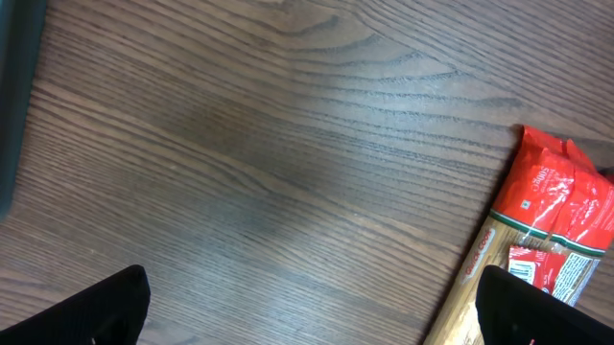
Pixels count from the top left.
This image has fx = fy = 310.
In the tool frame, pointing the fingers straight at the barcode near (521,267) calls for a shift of 14.8 centimetres to the right and 8.1 centimetres down.
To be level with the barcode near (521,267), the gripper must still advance 9.3 centimetres.
